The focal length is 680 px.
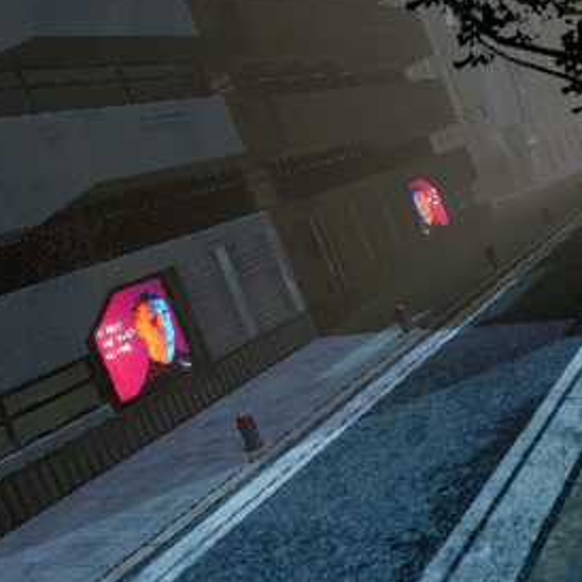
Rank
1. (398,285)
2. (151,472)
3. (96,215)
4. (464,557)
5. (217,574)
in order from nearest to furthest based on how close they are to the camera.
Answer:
(464,557) → (217,574) → (151,472) → (96,215) → (398,285)

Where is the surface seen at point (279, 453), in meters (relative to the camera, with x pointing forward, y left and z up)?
(9.37, 0.16, -2.25)

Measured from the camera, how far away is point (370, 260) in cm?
2084

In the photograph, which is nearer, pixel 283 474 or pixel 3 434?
pixel 283 474

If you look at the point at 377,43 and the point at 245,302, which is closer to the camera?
the point at 245,302

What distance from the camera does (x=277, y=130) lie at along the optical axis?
761 inches

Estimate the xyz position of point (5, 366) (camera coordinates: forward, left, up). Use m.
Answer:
(11.13, 4.67, -1.24)

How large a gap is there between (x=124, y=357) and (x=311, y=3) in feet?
47.4

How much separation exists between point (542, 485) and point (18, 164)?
10.3 meters

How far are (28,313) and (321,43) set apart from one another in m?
14.3

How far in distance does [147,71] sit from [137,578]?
520 inches

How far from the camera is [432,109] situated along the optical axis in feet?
88.2

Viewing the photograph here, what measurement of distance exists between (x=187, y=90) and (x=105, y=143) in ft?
16.1

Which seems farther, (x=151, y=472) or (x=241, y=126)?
(x=241, y=126)

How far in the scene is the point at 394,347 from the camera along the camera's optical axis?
12.8 meters

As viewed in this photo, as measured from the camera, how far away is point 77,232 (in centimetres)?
1437

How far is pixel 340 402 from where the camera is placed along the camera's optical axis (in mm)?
10647

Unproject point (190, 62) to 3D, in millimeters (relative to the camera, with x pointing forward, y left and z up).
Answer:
(18140, 2689, 6074)

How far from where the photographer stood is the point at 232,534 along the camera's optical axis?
7.21 meters

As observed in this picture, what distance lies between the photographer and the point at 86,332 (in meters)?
12.4

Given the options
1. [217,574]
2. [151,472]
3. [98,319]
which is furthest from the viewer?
[98,319]

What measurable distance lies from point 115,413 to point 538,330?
746 centimetres

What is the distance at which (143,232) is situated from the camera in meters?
15.7
